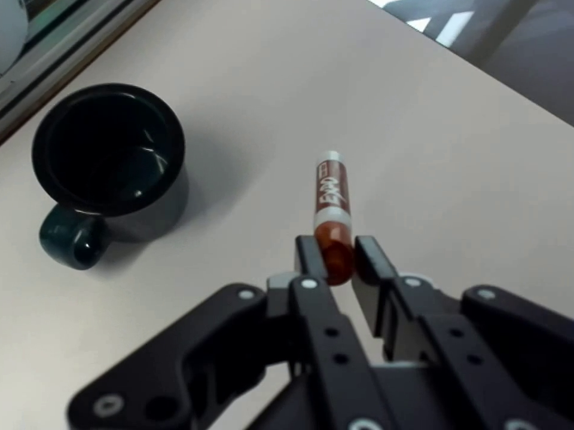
**Question:** Compute the depth of the cup at <155, 202> in camera coordinates. I need it in centimetres. Answer in JSON.
**Answer:** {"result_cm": 28.4}

**Question:** Compute the depth of the surface at <329, 202> in camera coordinates. I need it in centimetres. Answer in JSON.
**Answer:** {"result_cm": 18.4}

**Question:** Compute the depth of the surface at <126, 86> in camera coordinates. I need it in centimetres. Answer in JSON.
**Answer:** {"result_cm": 31.0}

**Question:** Compute the depth of the marker at <332, 191> in camera coordinates. I need it in centimetres. Answer in JSON.
**Answer:** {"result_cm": 19.1}

**Question:** Compute the depth of the surface at <56, 312> in camera coordinates. I need it in centimetres. Answer in JSON.
**Answer:** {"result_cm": 34.1}

